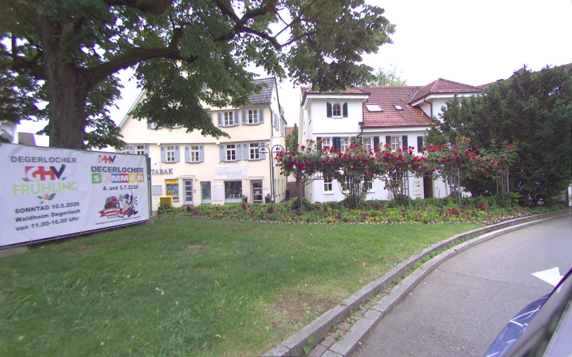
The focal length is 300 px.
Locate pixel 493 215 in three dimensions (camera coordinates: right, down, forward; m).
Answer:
(6.94, 1.29, 9.73)

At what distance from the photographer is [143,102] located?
478 inches

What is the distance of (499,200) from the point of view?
1274 cm

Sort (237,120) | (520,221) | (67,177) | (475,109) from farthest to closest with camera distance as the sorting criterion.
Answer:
(237,120) > (475,109) > (520,221) > (67,177)

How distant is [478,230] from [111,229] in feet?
31.3

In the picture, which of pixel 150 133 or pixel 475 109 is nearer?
pixel 475 109

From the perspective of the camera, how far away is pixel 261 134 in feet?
70.7

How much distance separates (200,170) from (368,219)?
16054 mm

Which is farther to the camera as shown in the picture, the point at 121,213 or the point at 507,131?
the point at 507,131

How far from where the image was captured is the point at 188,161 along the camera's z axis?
22.5 metres

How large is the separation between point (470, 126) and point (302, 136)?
1757cm

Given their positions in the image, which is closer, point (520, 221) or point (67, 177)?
point (67, 177)

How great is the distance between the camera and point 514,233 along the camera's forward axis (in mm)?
8609

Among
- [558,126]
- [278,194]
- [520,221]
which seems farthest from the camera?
[278,194]

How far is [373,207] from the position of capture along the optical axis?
33.9 feet

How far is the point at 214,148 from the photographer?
2223 centimetres

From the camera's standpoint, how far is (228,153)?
23.9 metres

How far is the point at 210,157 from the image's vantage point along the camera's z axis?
2228 cm

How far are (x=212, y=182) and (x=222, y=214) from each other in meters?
11.5

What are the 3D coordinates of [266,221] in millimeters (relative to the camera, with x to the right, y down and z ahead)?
(-488, 1414, 9396)

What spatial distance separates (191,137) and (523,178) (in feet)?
65.9

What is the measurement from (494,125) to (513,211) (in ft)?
15.3

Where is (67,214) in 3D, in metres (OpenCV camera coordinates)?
(-4.52, 0.80, 6.22)
